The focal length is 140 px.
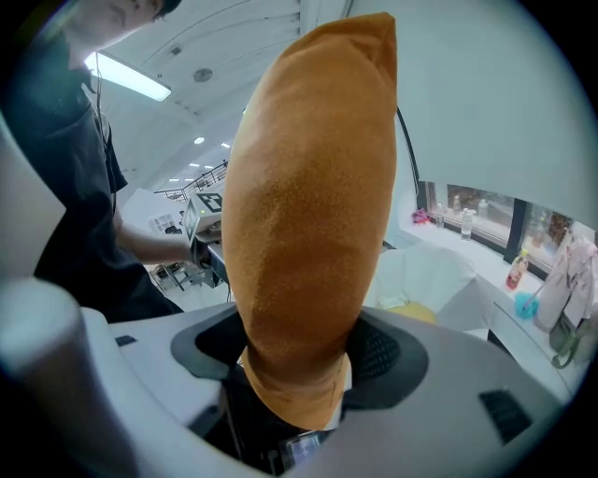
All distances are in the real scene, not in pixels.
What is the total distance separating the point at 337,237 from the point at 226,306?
70 millimetres

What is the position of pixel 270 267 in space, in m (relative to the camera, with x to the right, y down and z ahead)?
(-0.010, 0.012, 0.053)

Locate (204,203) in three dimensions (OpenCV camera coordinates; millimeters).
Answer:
(-154, -53, 204)

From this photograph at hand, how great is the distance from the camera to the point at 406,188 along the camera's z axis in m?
1.117

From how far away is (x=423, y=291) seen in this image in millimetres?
665

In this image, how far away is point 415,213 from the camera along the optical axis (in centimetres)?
117.2

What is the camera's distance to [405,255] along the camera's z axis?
2.725 feet

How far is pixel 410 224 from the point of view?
1203 mm

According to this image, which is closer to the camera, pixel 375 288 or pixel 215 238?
pixel 215 238

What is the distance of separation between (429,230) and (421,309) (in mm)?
746

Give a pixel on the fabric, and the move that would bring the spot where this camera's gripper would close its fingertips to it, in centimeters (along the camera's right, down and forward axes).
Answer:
(299,244), offset (0.8, -5.0, -5.6)

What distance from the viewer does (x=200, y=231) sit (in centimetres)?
19.9

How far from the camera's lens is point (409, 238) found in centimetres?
113.2

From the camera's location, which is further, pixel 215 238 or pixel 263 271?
pixel 215 238

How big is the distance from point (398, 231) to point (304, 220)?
1638 millimetres

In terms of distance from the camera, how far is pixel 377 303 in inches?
31.69

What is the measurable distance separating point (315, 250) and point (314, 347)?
5.2cm

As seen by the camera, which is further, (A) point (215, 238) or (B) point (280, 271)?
(A) point (215, 238)
